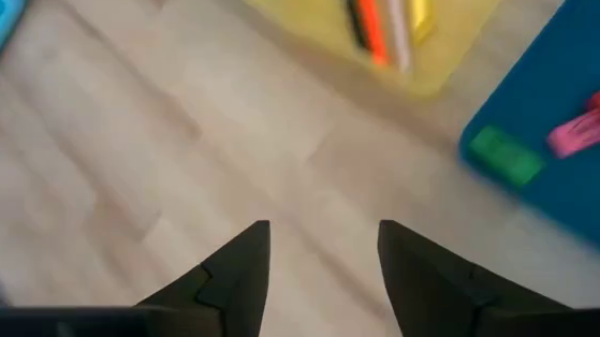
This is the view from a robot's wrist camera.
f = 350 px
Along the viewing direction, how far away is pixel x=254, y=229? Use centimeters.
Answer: Looks like 9 cm.
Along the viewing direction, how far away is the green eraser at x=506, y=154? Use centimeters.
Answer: Looks like 26 cm.
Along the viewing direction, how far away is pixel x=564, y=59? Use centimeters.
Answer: Looks like 26 cm.
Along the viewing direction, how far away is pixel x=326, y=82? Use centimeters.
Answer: Looks like 32 cm.
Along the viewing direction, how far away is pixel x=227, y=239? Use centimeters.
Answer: Looks like 33 cm.
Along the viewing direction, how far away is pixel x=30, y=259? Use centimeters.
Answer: Looks like 42 cm.
